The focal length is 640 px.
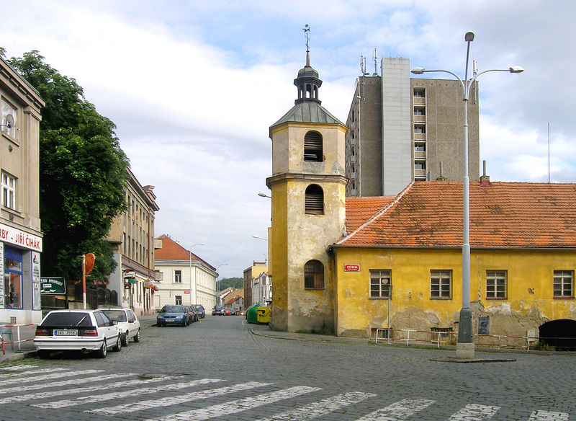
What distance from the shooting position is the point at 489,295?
29.1 metres

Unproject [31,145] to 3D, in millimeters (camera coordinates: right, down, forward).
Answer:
(-11531, -2895, 28766)

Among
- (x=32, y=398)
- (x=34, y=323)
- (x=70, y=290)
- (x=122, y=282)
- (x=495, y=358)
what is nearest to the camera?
(x=32, y=398)

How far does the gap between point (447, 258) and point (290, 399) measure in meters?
20.1

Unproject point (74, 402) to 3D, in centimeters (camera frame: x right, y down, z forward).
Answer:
(-331, 297, 991)

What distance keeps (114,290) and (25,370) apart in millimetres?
35056

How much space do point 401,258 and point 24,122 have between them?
58.8 feet

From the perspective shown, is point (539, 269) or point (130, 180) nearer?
point (539, 269)

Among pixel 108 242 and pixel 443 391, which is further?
pixel 108 242

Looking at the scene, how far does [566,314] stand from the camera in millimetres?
29062

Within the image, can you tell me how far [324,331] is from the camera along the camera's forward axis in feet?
99.7

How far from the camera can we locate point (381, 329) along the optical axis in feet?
93.2

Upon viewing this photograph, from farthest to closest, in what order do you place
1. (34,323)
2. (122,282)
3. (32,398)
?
1. (122,282)
2. (34,323)
3. (32,398)

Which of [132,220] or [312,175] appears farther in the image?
[132,220]

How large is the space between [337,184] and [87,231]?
44.4ft

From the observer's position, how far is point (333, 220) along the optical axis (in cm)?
3130

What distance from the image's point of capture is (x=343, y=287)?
1130 inches

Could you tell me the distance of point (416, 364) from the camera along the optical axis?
56.0 feet

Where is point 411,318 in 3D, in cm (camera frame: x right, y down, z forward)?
(553, 485, 2869)

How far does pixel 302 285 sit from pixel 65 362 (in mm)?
15621

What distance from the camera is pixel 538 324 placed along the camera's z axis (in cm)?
2894

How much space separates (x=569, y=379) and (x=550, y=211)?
19.5 metres

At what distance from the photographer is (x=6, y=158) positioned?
1046 inches
